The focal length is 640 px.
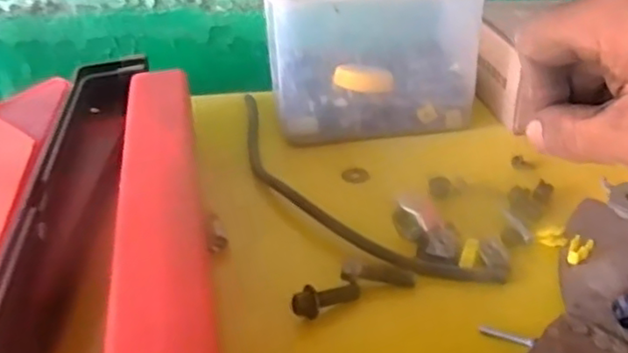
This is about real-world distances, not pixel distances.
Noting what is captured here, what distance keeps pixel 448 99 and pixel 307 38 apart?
0.12 metres

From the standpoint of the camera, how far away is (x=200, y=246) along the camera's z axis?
0.925 ft

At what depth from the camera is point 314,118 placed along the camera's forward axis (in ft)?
1.51

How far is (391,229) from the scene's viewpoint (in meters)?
0.36

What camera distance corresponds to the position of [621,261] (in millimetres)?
323

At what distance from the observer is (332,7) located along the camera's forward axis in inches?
16.56

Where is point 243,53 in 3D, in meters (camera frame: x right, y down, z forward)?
(-0.060, -0.114, 0.612)

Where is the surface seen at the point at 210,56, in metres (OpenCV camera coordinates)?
(-0.088, -0.110, 0.607)

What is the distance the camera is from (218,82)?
0.62 m

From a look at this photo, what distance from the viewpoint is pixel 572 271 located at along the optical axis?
1.054ft

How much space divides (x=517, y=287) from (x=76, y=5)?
453mm

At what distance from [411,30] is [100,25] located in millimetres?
289

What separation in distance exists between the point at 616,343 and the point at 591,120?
109 mm

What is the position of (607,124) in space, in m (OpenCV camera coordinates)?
(0.109, -0.019, 0.222)

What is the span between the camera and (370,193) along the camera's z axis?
1.313ft

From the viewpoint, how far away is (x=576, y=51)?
228 mm

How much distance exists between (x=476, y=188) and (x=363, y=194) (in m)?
0.07
